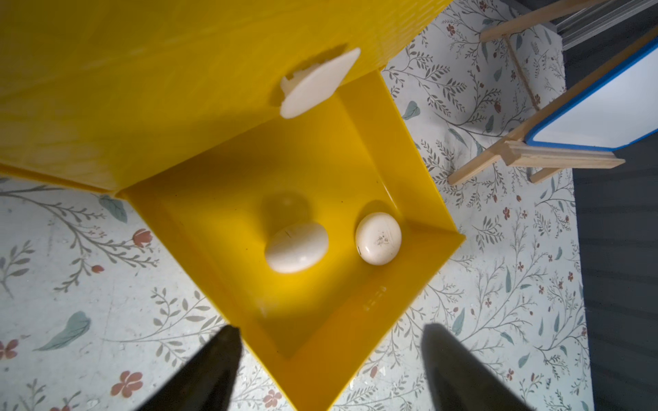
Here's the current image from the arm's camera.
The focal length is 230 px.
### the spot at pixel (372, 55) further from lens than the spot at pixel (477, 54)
Nope

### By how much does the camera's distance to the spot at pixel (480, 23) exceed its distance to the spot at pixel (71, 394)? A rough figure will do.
Looks like 0.20 m.

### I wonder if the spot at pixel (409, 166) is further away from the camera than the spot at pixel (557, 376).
Nope

